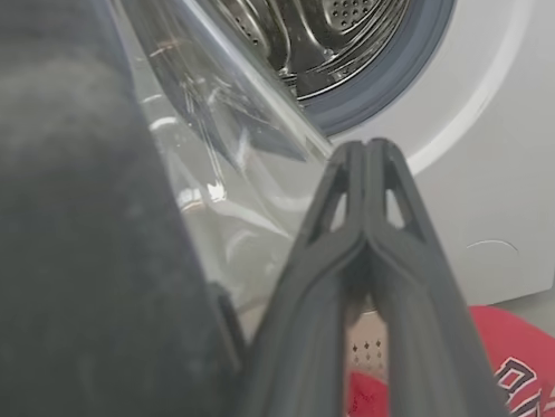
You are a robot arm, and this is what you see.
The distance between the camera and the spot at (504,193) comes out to 23.6in.
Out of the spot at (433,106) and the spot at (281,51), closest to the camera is the spot at (433,106).
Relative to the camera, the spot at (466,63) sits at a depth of 20.5in.
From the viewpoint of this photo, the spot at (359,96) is 21.2in away.
